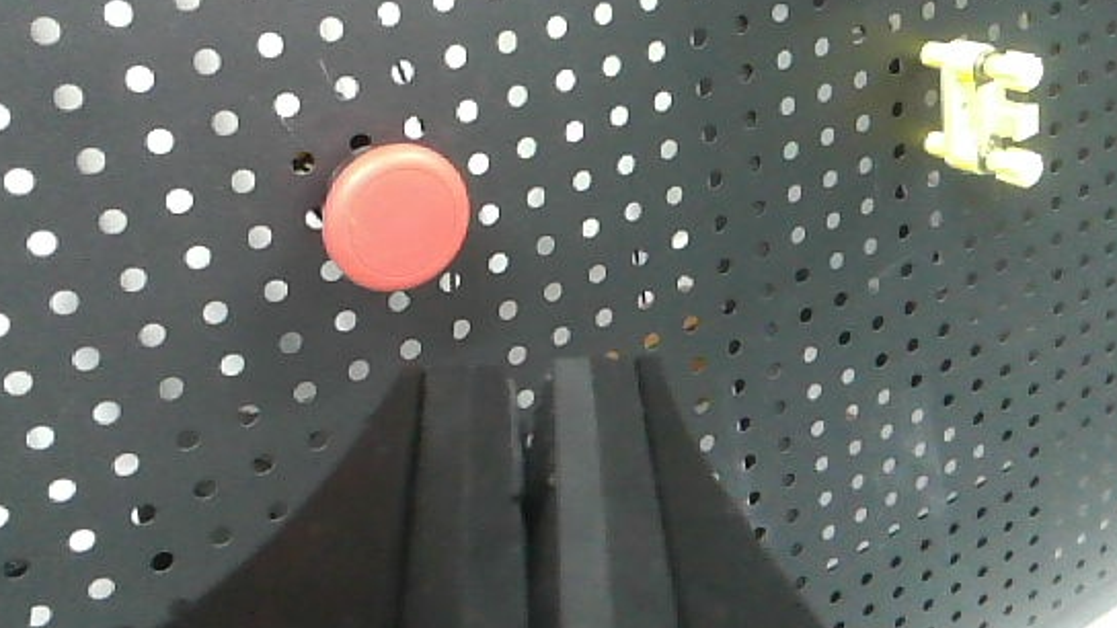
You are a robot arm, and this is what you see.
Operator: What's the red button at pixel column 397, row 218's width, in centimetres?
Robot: I'd estimate 3.8 cm.
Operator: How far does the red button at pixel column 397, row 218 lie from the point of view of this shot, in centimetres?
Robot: Maybe 25.6 cm.
